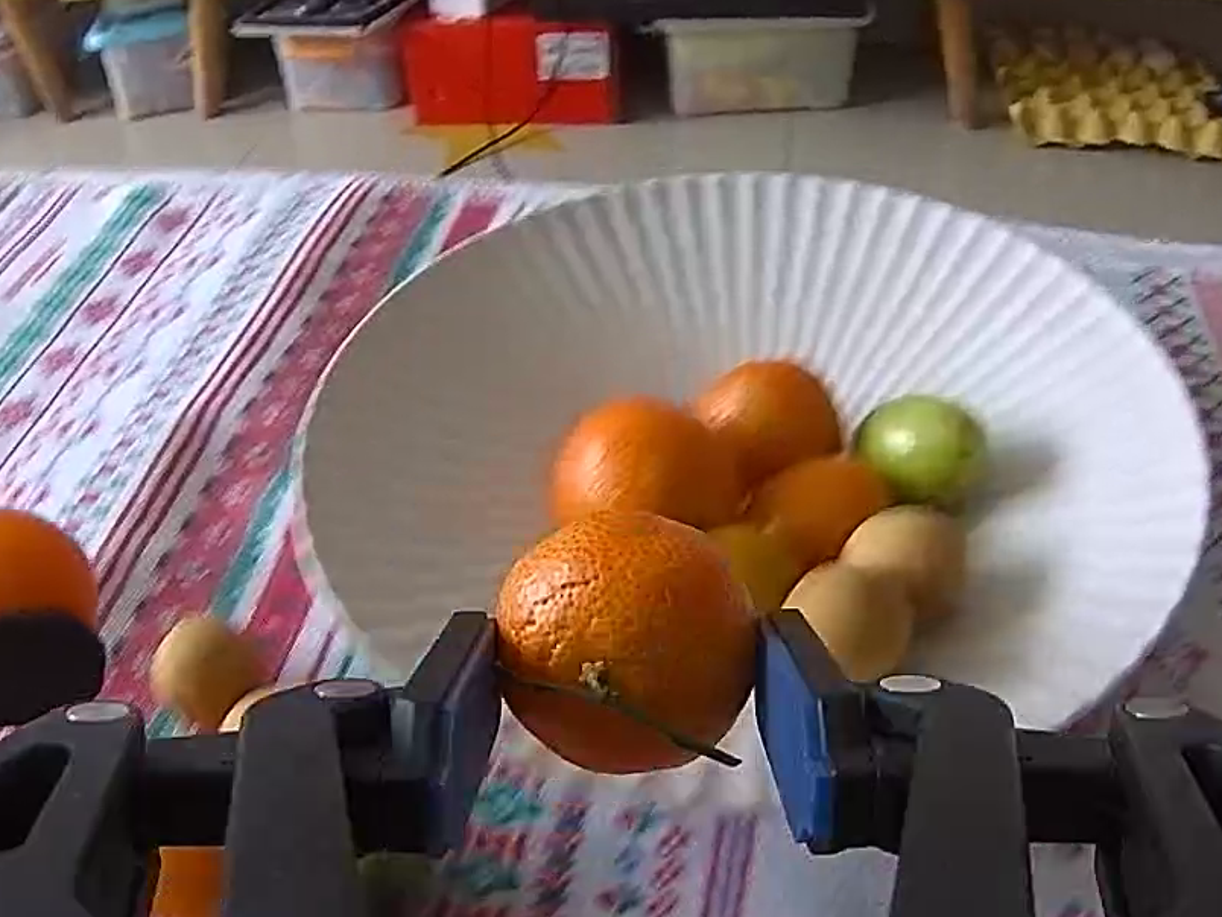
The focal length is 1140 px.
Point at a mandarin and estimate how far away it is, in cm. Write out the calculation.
Pixel: (625, 639)
Opposite edges: (605, 512), (651, 771)
Size in pixels = sqrt((651 - 605)^2 + (771 - 512)^2) = 263 px
Actual size ≈ 3.3 cm
Distance = focal length * actual size / size in pixels = 1140 * 3.3 / 263 = 14.3 cm
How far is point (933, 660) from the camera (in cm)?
22.1
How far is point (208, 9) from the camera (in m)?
1.197
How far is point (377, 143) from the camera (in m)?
1.195
